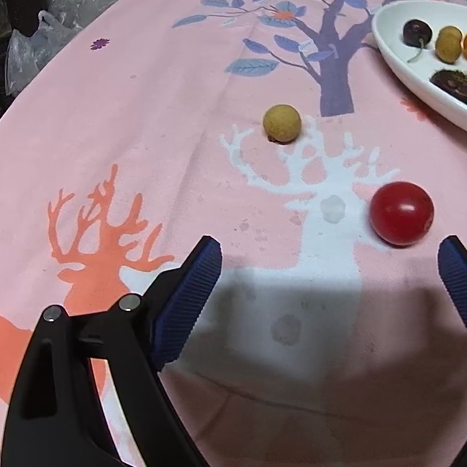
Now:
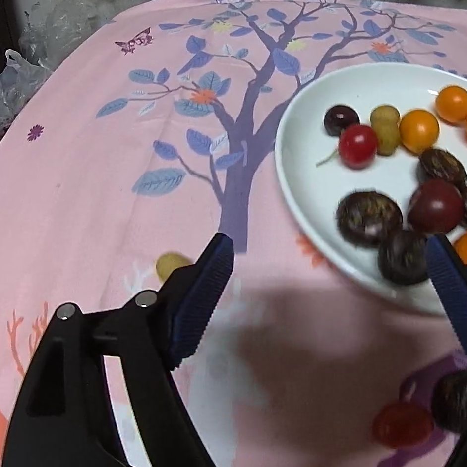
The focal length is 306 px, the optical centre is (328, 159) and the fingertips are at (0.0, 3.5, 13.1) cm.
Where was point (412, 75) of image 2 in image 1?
[466, 12]
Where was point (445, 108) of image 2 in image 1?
out of view
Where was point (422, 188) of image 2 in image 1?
out of view
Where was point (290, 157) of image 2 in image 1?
[385, 46]
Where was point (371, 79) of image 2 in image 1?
[435, 9]
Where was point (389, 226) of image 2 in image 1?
out of view
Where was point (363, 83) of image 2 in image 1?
[429, 11]
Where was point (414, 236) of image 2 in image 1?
out of view
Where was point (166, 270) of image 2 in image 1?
[279, 117]
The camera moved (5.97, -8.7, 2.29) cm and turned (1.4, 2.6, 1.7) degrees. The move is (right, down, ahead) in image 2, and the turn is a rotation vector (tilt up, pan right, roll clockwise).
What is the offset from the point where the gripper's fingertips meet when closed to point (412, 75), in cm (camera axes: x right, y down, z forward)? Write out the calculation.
In image 1: (466, 12)
Lens distortion: too large to triangulate
Depth: about 30.9 cm
Right of the camera: about 8.9 cm
Down from the camera: about -9.0 cm
Offset = (right, down, depth) - fingertips = (8.9, -9.0, 30.9) - (0.0, 3.5, 13.1) = (8.9, -12.5, 17.8) cm
Between the fingers? no
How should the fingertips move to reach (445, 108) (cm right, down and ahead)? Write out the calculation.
In image 1: out of view, so can't triangulate
Depth: about 27.6 cm
Right of the camera: about 11.2 cm
Down from the camera: about -4.9 cm
Offset = (right, down, depth) - fingertips = (11.2, -4.9, 27.6) - (0.0, 3.5, 13.1) = (11.2, -8.4, 14.5) cm
Between the fingers? no
